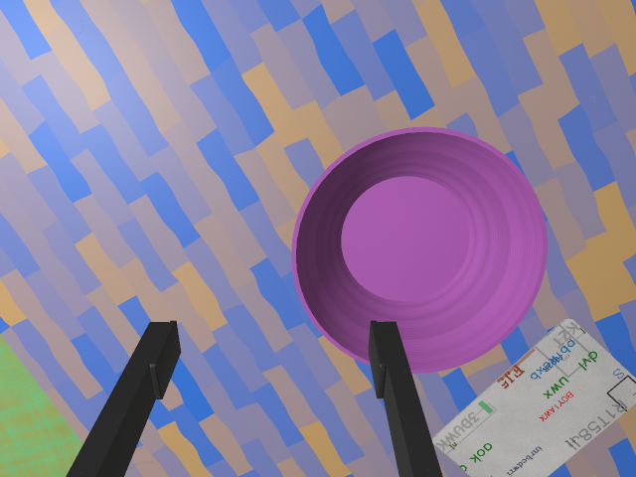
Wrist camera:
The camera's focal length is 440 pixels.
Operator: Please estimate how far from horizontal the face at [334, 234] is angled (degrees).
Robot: 56 degrees.
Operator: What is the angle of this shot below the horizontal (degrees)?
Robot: 78 degrees.
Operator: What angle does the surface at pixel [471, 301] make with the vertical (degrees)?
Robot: 32 degrees.
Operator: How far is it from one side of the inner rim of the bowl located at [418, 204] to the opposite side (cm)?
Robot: 8.7cm.
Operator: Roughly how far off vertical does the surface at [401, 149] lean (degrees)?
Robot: 30 degrees.
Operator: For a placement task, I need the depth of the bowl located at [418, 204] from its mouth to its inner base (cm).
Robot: 2.8cm.
